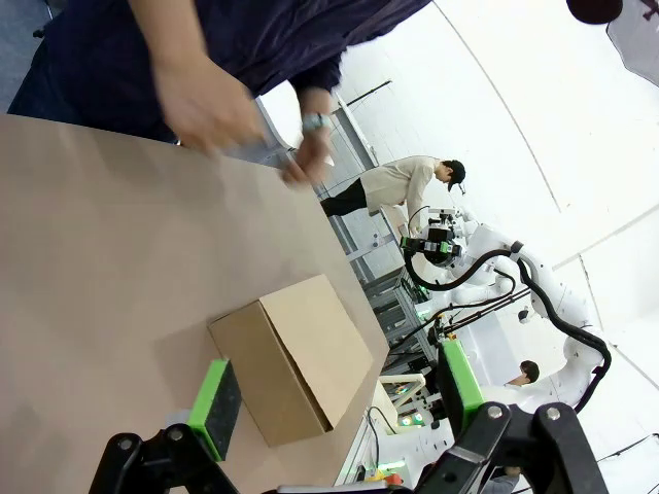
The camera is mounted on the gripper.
(1) So how far away from us is pixel (x=639, y=253) in this picture?
Solution: ~3.19 metres
(2) distance camera the box at pixel (x=293, y=367)
Solution: ~0.43 metres
(3) Who is nearer to the camera, pixel (x=480, y=133) or pixel (x=147, y=428)?
Solution: pixel (x=147, y=428)
